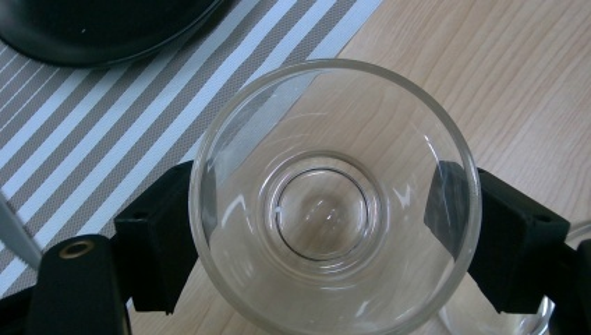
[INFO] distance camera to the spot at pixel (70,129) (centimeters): 21.0
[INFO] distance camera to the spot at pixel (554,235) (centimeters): 6.4
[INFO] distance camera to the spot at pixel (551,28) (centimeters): 18.5
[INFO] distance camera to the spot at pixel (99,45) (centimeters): 20.1
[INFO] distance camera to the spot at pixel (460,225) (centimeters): 7.9
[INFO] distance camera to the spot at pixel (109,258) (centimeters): 6.0
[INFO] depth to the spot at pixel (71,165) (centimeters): 20.4
